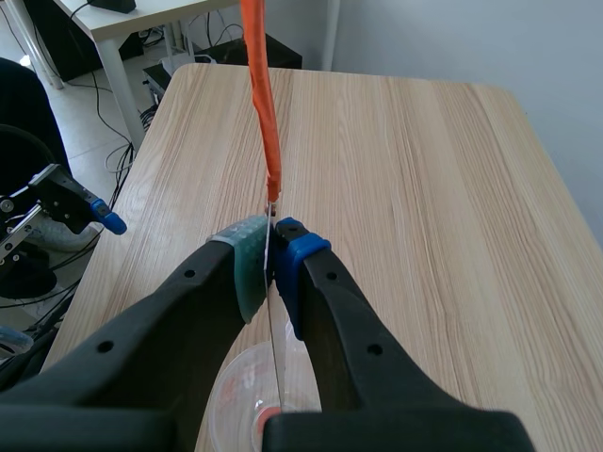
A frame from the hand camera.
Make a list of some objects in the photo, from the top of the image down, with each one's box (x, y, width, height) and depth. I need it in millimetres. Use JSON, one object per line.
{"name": "white desk", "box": [6, 0, 333, 150], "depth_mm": 728}
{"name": "clear plastic cup", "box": [209, 325, 111, 127], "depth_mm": 273}

